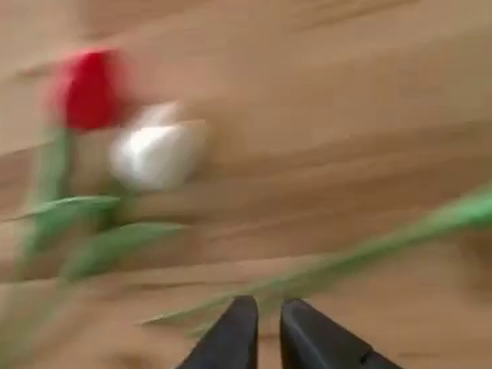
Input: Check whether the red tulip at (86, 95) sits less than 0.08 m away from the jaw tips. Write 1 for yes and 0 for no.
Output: 0
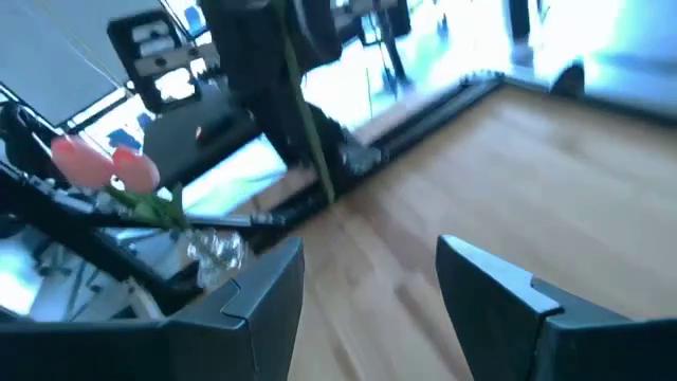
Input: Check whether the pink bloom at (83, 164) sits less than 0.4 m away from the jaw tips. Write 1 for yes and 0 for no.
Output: 1
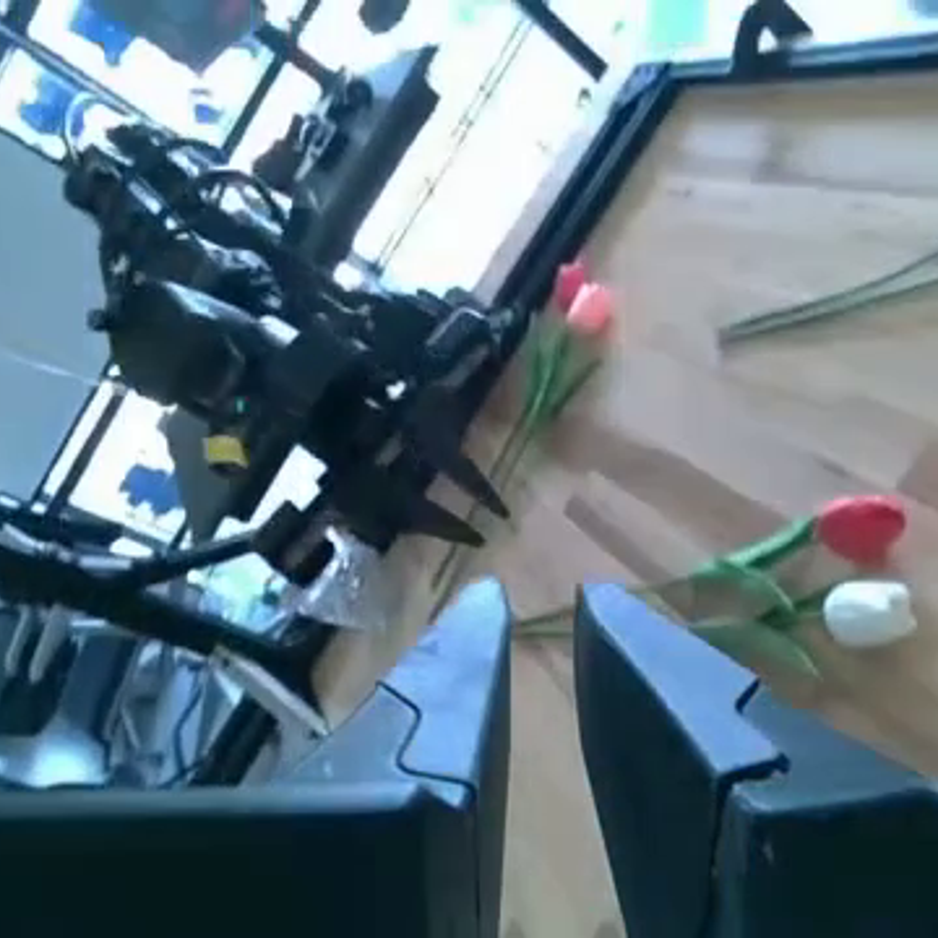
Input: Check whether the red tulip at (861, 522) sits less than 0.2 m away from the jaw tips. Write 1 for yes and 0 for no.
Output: 0
